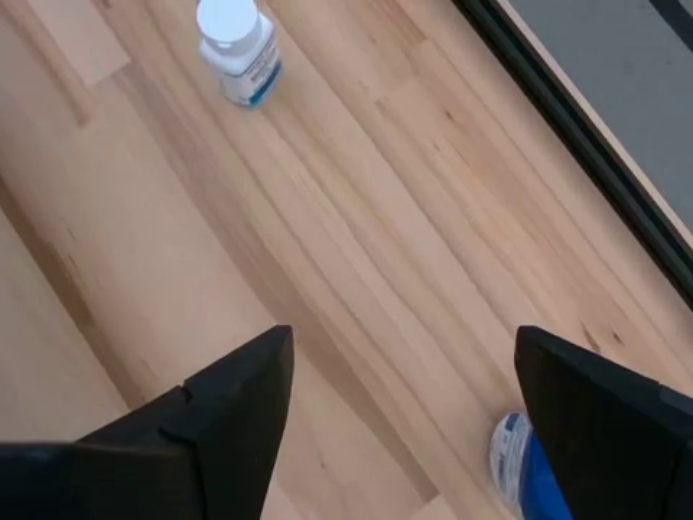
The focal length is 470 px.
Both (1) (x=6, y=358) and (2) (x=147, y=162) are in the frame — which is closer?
(1) (x=6, y=358)

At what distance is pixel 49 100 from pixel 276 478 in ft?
1.147

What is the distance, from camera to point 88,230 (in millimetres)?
375

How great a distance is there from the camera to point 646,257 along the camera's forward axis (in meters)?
0.375

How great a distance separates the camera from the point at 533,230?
1.239 ft

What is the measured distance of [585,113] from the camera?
38.0 cm

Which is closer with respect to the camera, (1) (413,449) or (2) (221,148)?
(1) (413,449)

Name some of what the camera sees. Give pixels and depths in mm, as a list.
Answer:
- blue-capped bottle (529, 462): 280 mm

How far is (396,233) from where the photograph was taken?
1.236 ft

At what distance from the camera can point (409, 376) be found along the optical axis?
361 mm

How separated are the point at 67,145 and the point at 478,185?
333mm

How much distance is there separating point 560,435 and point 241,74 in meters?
0.324

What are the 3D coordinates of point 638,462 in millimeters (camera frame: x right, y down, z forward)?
(42, 29, 65)

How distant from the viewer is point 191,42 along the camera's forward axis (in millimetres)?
398

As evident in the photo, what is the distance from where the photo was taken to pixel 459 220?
1.242 feet

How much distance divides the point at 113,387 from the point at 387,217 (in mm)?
232

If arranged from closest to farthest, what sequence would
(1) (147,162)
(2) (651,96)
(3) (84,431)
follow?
(3) (84,431) → (1) (147,162) → (2) (651,96)

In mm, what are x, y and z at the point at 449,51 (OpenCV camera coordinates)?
(88, -178, 399)
